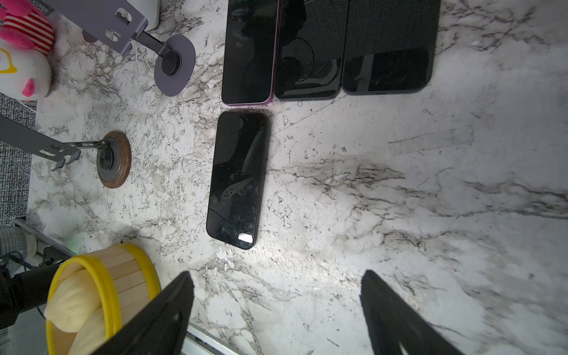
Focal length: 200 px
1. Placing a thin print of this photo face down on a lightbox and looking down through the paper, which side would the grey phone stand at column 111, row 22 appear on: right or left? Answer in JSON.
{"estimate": "right"}
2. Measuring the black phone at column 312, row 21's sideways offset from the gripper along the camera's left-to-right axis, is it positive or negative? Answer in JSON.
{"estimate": "positive"}
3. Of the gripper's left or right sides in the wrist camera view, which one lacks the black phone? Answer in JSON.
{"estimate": "left"}
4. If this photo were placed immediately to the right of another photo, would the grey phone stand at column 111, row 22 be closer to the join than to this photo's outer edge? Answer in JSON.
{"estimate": "yes"}
